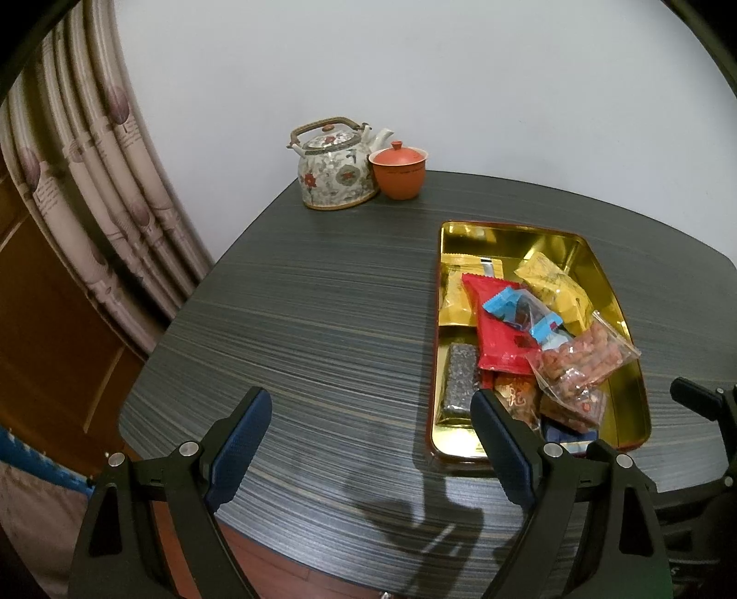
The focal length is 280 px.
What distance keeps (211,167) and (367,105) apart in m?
0.455

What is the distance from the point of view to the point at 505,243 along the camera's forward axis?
286mm

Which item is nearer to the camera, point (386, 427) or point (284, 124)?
point (386, 427)

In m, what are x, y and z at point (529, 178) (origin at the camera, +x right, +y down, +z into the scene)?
(0.298, -0.247, 0.427)

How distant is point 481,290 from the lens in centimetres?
23.5

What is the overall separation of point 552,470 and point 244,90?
2.316 ft

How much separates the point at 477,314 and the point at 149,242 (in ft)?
2.989

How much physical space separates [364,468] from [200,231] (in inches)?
36.38

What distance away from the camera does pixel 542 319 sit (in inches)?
7.21

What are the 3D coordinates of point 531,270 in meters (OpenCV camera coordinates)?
(0.148, -0.037, 0.227)

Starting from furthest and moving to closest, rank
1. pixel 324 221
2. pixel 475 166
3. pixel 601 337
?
pixel 475 166 → pixel 324 221 → pixel 601 337

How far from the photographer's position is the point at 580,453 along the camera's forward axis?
5.68 inches

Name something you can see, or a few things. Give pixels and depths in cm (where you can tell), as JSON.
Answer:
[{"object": "dark striped table", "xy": [300, 300], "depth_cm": 30.4}, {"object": "curtain", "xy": [92, 184]}, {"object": "orange lidded cup", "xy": [399, 173], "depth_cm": 36.9}, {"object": "floral teapot", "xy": [334, 166], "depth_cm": 37.3}]

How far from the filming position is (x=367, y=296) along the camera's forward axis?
29.5cm

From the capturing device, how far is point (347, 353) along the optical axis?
0.825 ft

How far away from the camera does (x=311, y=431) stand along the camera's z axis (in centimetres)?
20.6

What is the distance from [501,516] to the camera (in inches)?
5.58

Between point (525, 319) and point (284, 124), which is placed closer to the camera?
point (525, 319)
